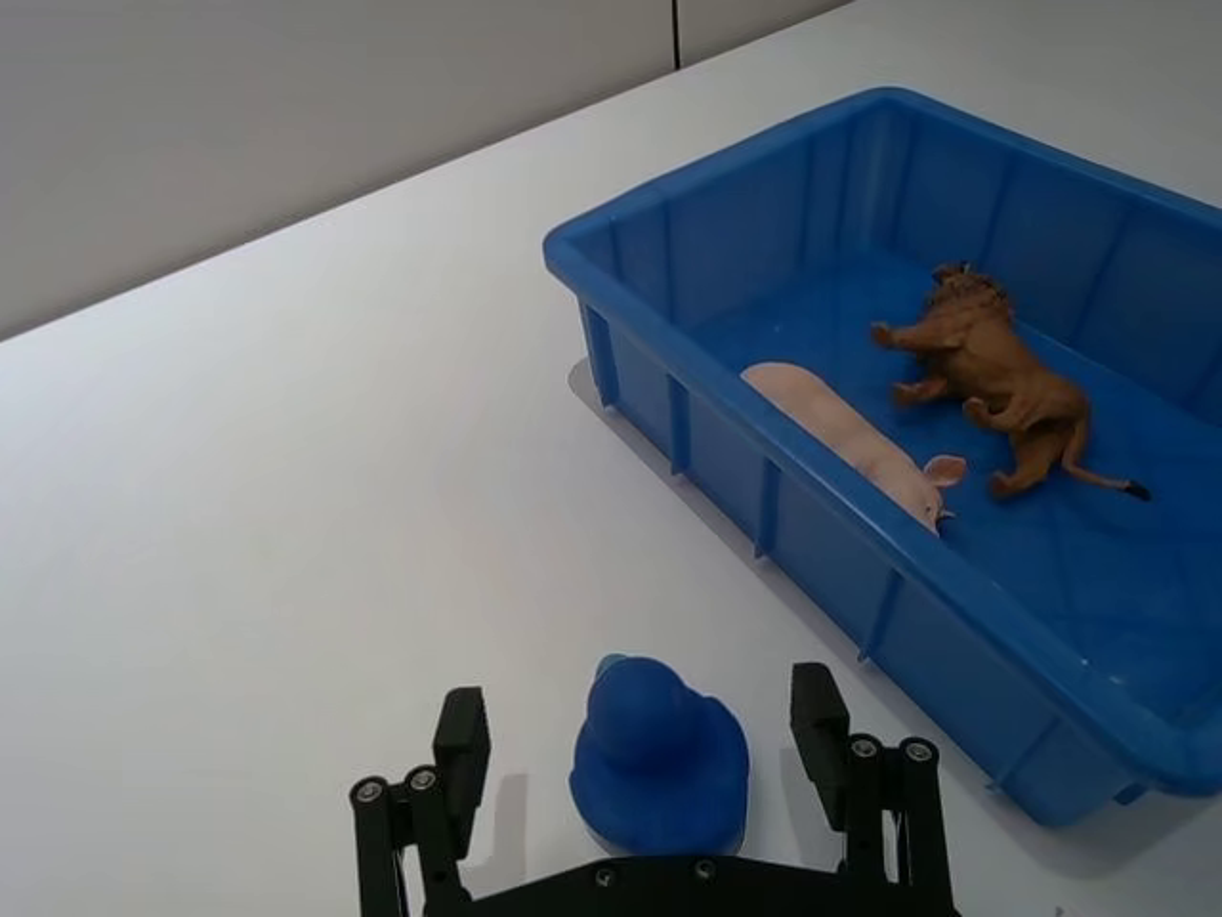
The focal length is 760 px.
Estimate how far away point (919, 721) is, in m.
0.21
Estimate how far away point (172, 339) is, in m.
0.36
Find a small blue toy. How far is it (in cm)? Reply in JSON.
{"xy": [659, 755], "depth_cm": 16.8}
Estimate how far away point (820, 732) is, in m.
0.16
